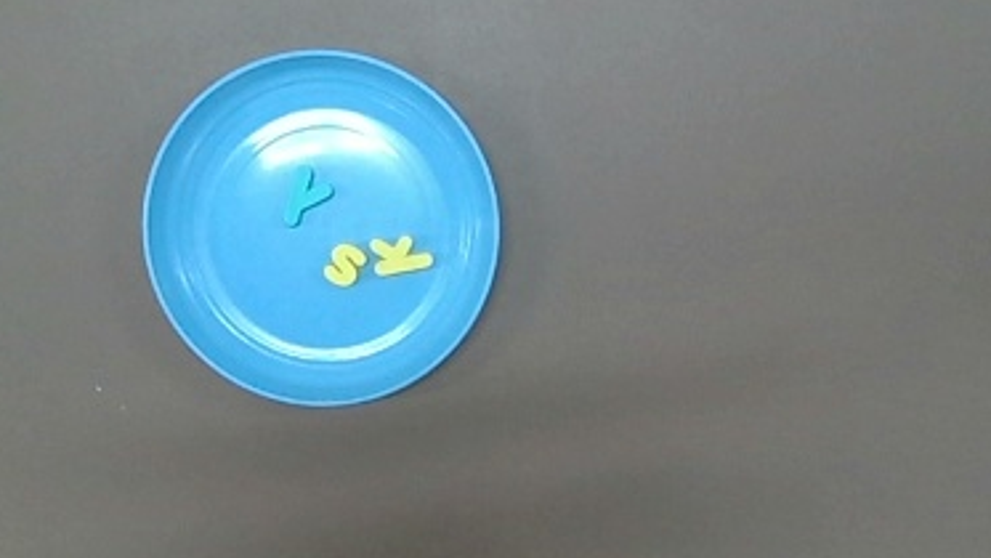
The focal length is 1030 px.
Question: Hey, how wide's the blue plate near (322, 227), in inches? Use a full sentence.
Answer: The span of the blue plate near (322, 227) from edge to edge is 7.7 inches.

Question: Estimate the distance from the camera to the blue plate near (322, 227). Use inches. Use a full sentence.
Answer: The z-distance from the camera to the blue plate near (322, 227) is 23.1 inches.

